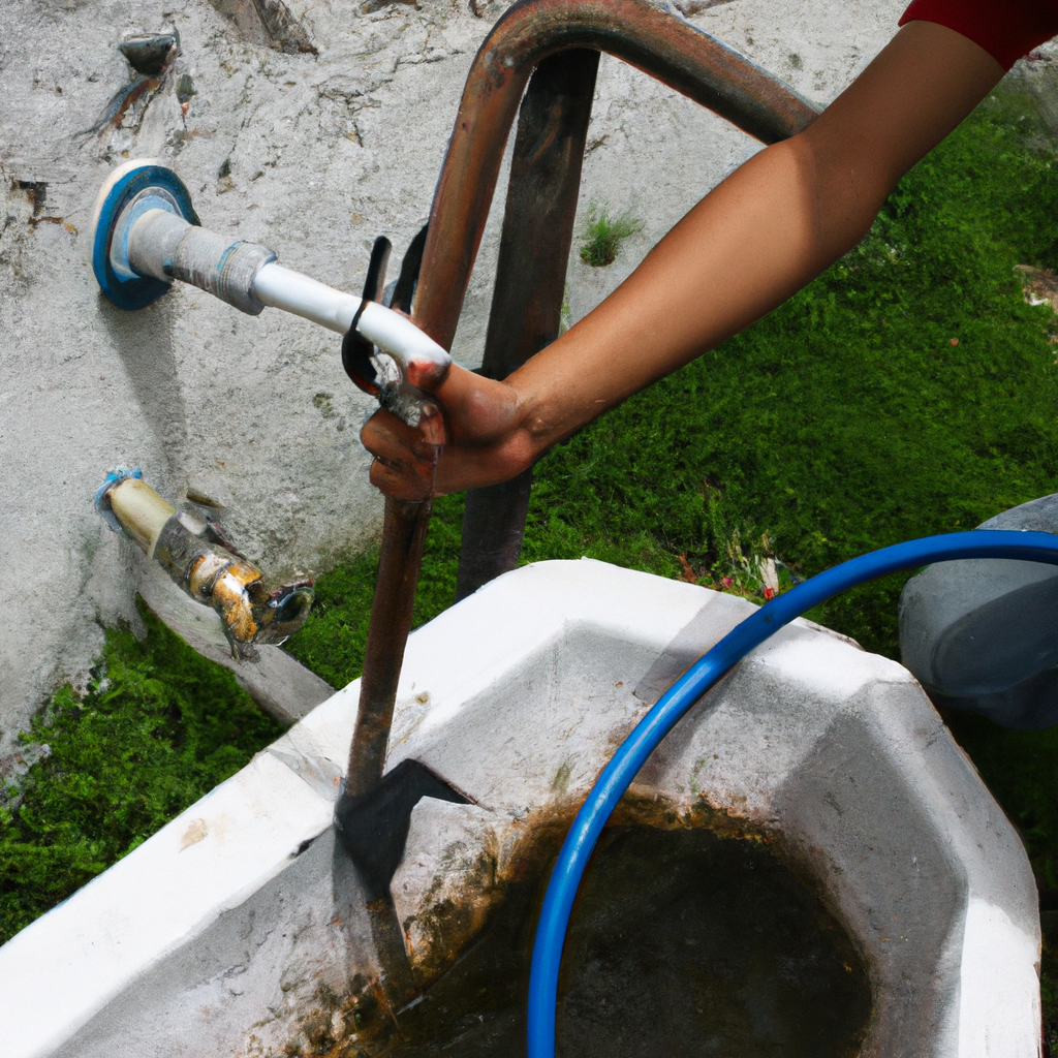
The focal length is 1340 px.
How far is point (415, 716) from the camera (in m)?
1.10
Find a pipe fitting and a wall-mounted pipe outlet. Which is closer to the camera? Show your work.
Pipe fitting: at (205, 565), depth ≈ 126.6 cm
Wall-mounted pipe outlet: at (245, 278), depth ≈ 108.4 cm
Compare the depths: 108.4 < 126.6
Closer to the camera: wall-mounted pipe outlet
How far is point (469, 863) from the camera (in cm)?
119.5
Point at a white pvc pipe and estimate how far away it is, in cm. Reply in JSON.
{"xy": [343, 314], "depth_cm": 94.9}
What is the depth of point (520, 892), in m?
1.21
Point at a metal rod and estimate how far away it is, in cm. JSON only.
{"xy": [528, 281], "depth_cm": 116.5}
